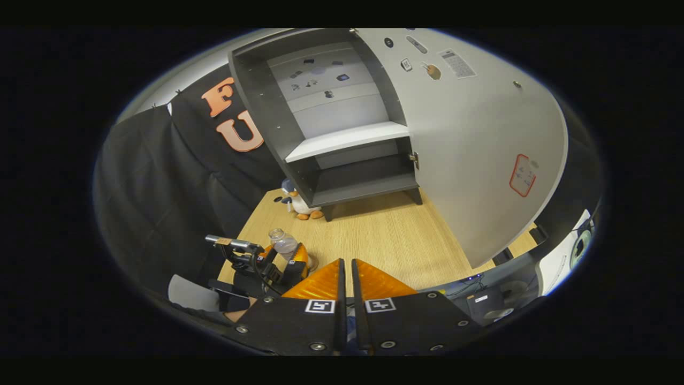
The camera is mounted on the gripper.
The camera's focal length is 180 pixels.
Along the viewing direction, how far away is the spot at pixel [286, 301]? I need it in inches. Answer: about 2.5 inches
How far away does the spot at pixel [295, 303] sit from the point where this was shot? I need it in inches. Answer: about 2.5 inches
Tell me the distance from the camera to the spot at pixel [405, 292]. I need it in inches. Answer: about 3.1 inches
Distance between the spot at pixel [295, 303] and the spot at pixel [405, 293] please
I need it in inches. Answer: about 2.4 inches
